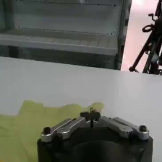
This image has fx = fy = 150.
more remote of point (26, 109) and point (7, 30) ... point (7, 30)
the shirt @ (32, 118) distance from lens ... 22.8cm
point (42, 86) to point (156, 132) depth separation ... 11.0cm
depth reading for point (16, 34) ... 110.0cm
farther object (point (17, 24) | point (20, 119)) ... point (17, 24)
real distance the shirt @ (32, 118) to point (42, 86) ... 10.1cm
